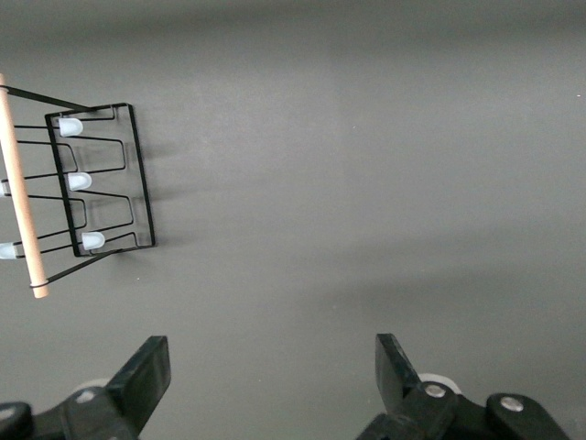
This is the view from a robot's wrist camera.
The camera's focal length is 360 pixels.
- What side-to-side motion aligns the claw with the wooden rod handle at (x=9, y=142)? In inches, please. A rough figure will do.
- Best guess: 12 inches to the left.
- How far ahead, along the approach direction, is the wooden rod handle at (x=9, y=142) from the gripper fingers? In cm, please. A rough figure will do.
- Roughly 24 centimetres ahead of the tips.
